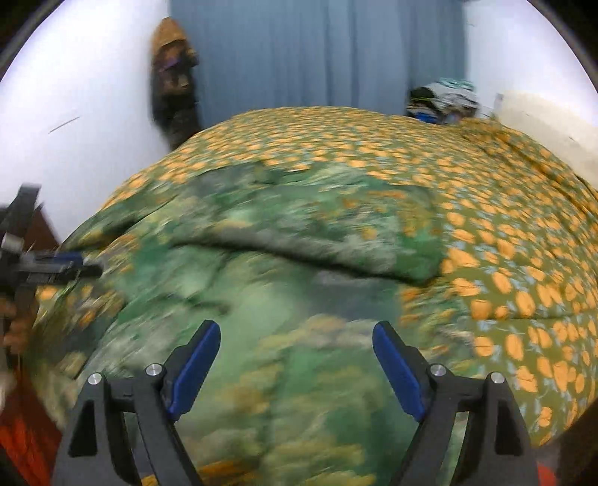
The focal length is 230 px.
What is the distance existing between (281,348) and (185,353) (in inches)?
4.07

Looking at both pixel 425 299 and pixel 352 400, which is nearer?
pixel 352 400

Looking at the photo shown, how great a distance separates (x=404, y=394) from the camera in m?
0.070

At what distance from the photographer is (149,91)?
151.9 cm

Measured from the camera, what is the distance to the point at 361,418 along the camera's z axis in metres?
0.129

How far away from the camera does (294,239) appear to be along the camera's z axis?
258 millimetres

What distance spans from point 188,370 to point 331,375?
0.371 ft

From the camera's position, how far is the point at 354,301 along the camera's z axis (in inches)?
8.37

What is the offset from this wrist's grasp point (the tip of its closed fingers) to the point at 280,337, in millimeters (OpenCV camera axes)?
(-14, 29, 53)

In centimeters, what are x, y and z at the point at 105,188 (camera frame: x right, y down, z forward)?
(-171.1, -62.4, 146.6)

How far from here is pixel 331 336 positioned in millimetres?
181

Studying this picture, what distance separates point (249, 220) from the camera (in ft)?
0.960

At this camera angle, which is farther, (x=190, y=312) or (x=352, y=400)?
(x=190, y=312)

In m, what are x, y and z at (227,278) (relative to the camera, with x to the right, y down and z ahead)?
(-0.073, 0.022, 0.240)

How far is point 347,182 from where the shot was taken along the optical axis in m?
0.402

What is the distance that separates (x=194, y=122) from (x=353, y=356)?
8.708 ft

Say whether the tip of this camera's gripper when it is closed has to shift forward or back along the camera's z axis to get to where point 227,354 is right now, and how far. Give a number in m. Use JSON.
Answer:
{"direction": "forward", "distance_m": 0.041}

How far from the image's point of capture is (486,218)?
1.219ft

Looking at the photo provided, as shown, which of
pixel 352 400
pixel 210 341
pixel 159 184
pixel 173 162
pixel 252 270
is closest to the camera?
pixel 210 341

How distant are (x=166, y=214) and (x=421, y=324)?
419 mm

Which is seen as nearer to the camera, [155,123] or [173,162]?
[173,162]

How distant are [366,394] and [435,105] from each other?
100.96 inches

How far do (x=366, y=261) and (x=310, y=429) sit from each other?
173 millimetres

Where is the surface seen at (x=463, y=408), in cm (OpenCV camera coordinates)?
(6.2, 5.5, 5.3)

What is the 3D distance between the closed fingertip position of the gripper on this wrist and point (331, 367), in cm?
6.0

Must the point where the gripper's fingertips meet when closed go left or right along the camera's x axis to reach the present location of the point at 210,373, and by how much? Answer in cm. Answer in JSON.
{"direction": "left", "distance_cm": 6.9}

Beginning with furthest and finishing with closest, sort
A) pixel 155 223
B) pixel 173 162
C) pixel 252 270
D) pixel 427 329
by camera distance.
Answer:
pixel 173 162 > pixel 155 223 > pixel 252 270 > pixel 427 329
